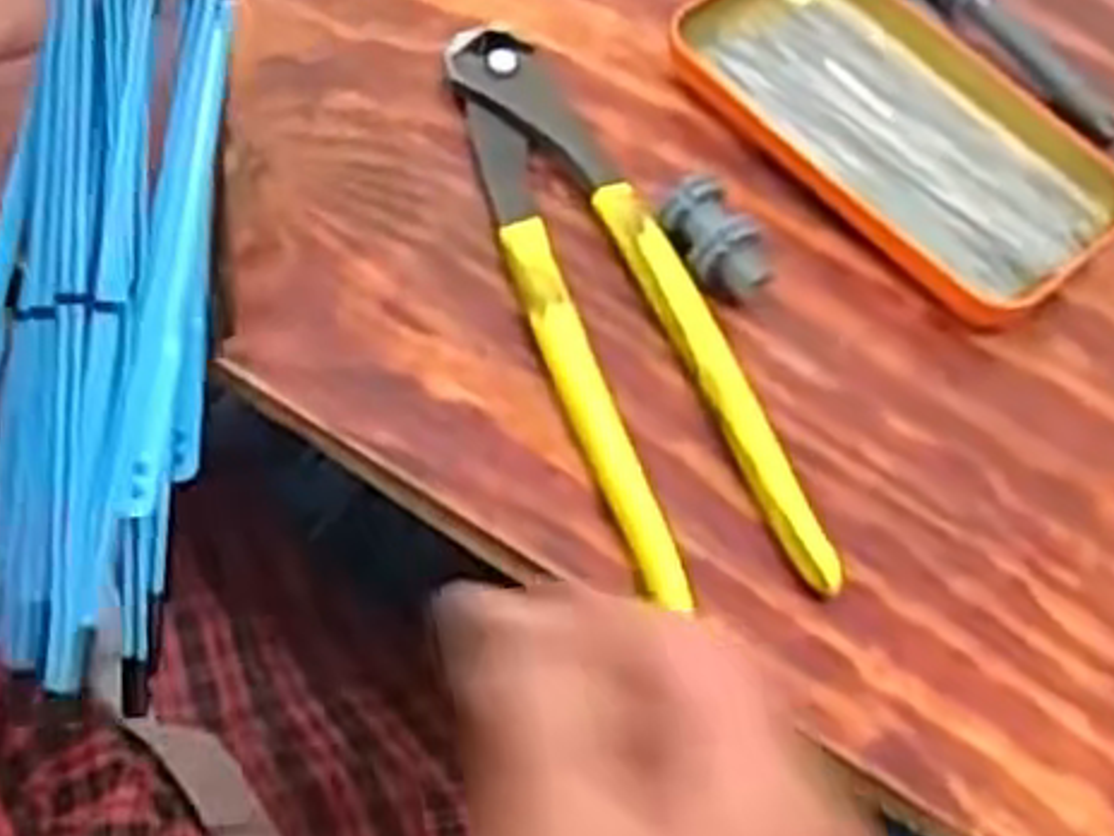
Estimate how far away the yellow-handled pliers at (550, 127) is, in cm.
48.4
